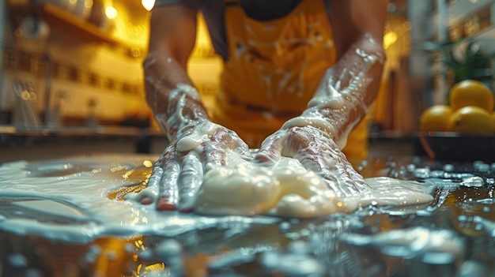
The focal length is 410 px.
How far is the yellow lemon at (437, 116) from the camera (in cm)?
110.5
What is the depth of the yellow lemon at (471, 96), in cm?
110.1
